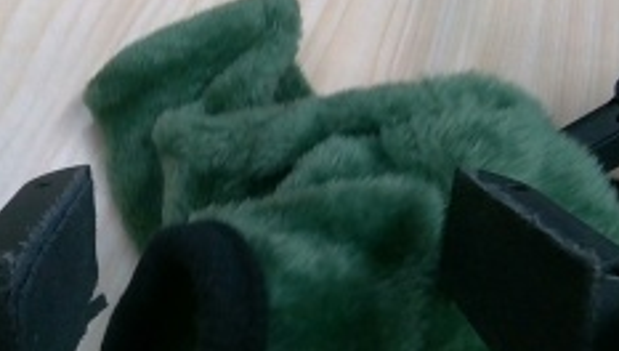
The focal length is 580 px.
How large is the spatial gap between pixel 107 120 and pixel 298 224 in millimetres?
104

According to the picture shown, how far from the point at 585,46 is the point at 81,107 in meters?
0.23

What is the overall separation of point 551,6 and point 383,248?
23.8cm

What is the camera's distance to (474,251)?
0.10 metres

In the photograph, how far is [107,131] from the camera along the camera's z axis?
18.1 centimetres

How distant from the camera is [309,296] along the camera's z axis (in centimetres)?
11.5

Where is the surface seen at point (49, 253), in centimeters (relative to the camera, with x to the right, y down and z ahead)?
(-3.6, 1.1, 7.6)

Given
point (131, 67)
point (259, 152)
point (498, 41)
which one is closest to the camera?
point (259, 152)

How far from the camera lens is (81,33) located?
0.671ft

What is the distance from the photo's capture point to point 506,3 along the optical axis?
286 mm

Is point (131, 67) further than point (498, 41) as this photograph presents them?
No

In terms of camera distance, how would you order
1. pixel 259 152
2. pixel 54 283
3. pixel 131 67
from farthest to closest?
pixel 131 67 → pixel 259 152 → pixel 54 283

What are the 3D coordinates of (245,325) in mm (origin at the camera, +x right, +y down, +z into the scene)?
(-10, 22, 84)

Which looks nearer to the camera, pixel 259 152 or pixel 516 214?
pixel 516 214

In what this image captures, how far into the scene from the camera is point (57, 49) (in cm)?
19.8

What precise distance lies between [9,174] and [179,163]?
61 mm

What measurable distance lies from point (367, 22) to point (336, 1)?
1.7 cm

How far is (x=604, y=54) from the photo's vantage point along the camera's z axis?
0.29 metres

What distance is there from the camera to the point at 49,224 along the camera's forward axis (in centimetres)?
7.8

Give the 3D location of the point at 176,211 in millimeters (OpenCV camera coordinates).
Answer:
(-36, 10, 154)

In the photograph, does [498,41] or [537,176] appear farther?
[498,41]

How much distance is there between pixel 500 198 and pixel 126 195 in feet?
0.39

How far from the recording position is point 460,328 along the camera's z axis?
0.344ft
